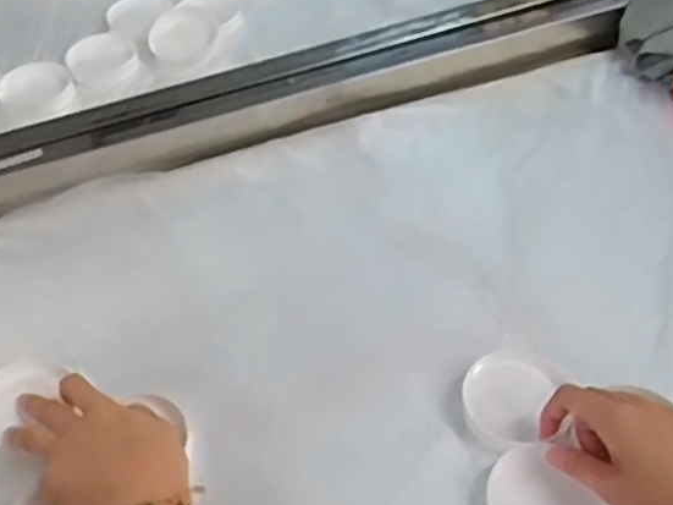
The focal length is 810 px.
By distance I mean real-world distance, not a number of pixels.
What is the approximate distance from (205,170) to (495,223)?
11.03 inches

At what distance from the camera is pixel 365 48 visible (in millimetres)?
839

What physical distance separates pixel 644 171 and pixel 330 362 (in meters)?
0.371

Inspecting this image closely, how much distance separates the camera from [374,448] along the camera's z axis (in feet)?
1.853

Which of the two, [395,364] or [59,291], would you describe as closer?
[395,364]

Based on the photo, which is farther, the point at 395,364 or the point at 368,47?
the point at 368,47

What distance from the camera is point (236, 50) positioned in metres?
0.946

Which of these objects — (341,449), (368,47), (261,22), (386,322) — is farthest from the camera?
(261,22)

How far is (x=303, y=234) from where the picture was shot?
0.698 meters

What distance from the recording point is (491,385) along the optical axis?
23.39 inches

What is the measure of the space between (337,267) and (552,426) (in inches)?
8.67

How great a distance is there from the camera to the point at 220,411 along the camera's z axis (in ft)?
1.929

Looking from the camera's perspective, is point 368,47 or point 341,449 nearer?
point 341,449

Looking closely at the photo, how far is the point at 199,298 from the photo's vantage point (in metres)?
0.663

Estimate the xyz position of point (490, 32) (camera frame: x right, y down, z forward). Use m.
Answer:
(0.186, -0.266, 0.995)

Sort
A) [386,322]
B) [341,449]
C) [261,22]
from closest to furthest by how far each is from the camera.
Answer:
[341,449], [386,322], [261,22]

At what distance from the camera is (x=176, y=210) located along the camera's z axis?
74.3 cm

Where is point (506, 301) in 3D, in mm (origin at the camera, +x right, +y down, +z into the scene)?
(137, 40, 654)

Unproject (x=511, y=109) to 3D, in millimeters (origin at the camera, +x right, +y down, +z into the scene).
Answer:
(178, -146, 836)

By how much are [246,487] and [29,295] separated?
27.2 cm

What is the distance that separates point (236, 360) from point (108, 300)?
0.135 meters

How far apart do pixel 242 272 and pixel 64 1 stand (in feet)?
1.835

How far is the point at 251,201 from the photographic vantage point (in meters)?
0.738
